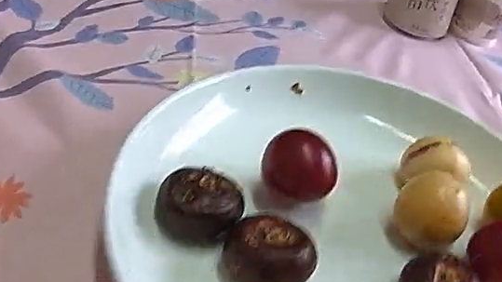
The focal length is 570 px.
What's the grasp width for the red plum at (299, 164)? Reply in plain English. About 38 mm, judging by the image.
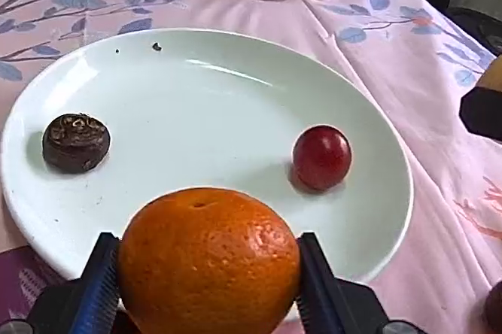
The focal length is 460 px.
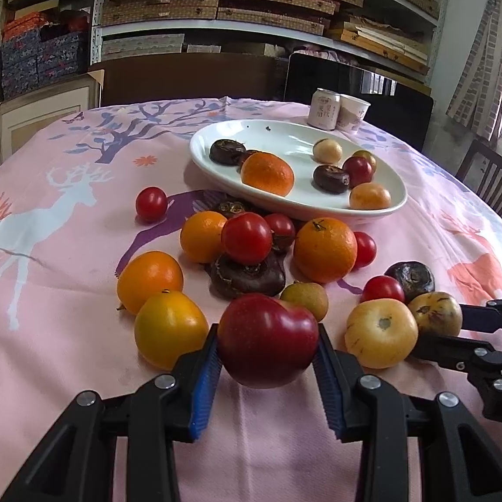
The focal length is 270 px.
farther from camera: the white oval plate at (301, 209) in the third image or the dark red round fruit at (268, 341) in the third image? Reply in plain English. Farther: the white oval plate
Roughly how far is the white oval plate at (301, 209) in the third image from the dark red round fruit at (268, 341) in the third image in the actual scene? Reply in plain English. About 131 mm, straight-line.
